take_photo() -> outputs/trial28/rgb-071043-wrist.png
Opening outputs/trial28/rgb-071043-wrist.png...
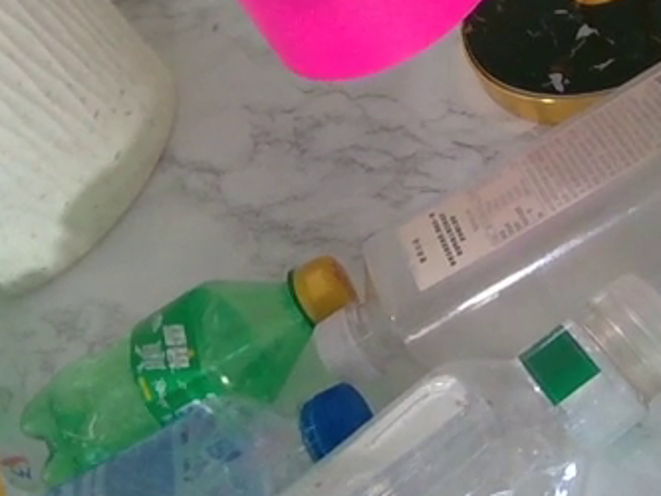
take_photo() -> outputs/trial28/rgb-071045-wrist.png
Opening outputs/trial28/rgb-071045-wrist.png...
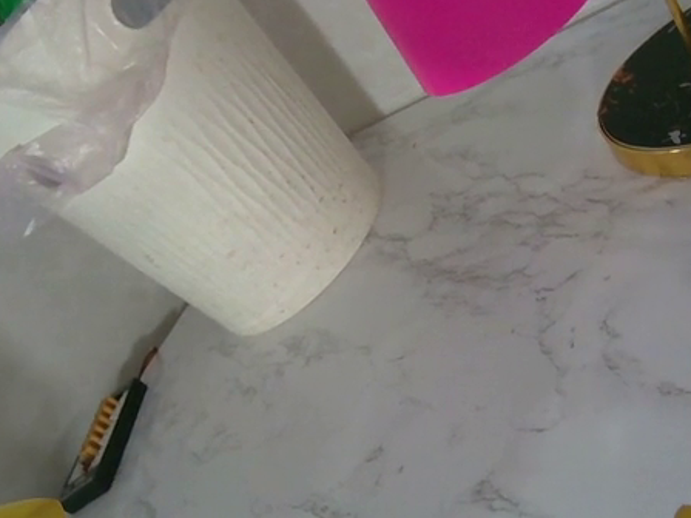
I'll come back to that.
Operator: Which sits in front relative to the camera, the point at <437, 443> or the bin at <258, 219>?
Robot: The point at <437, 443>
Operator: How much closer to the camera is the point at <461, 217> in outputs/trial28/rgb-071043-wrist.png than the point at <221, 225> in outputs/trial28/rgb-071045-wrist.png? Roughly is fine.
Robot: 8 in
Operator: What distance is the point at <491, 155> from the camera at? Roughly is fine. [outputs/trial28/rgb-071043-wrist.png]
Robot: 15 in
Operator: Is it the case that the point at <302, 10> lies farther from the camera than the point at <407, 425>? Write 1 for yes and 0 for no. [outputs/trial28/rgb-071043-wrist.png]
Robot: 0
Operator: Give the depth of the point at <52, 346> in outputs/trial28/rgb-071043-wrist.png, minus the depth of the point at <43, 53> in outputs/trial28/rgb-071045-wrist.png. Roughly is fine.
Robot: 3 in
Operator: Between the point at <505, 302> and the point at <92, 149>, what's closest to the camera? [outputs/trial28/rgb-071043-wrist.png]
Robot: The point at <505, 302>
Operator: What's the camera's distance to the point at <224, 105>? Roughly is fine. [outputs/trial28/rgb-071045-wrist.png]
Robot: 18 in
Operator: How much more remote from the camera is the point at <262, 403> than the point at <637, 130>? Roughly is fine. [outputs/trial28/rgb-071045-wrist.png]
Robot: 5 in
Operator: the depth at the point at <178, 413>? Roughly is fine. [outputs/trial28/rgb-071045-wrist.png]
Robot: 23 in
